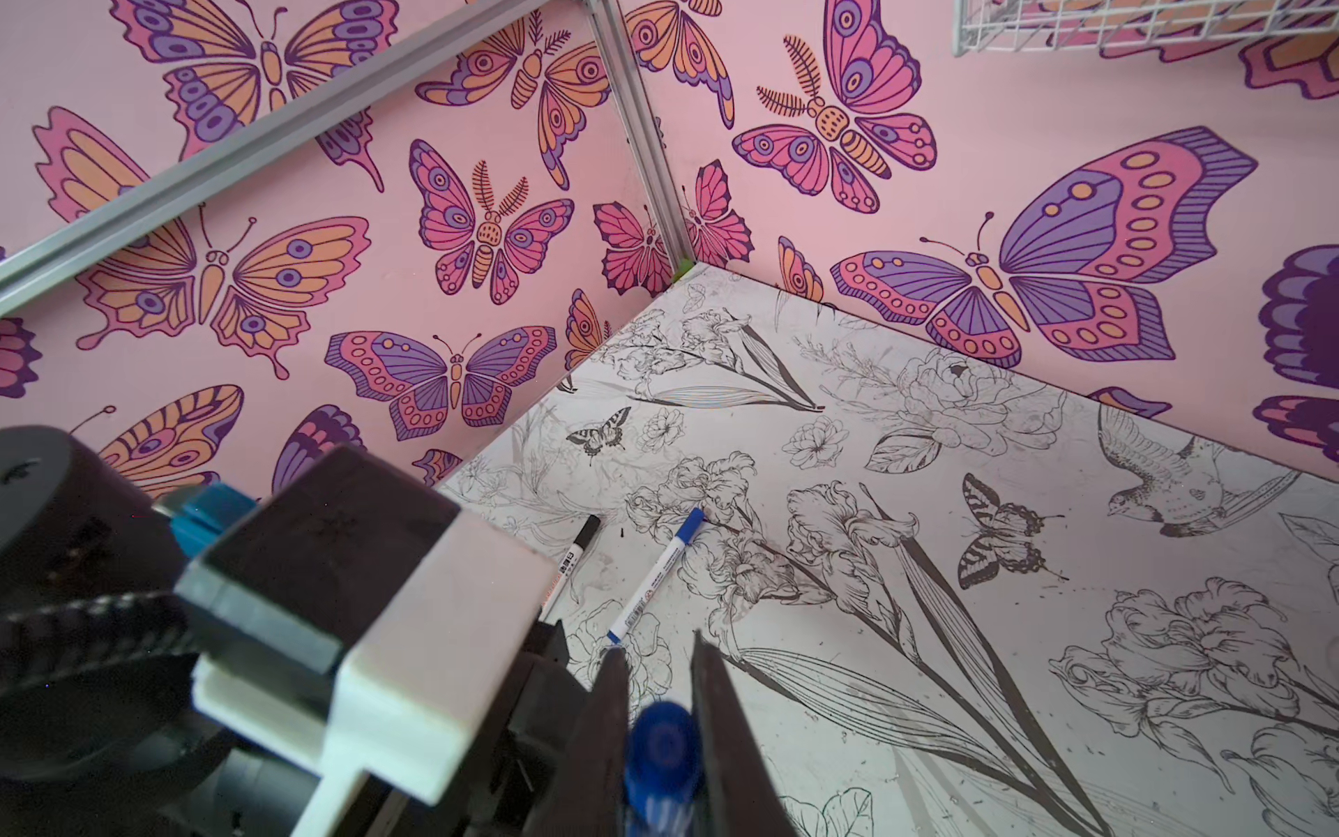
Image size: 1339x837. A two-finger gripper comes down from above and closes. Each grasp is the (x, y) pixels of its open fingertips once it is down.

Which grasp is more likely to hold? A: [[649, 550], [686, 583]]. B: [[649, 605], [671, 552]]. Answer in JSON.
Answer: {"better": "A", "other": "too_narrow"}

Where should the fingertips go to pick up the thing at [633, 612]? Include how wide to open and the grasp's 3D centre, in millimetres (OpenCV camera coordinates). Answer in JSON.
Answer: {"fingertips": [[644, 561], [678, 596]], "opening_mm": 50, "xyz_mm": [3, 149, 441]}

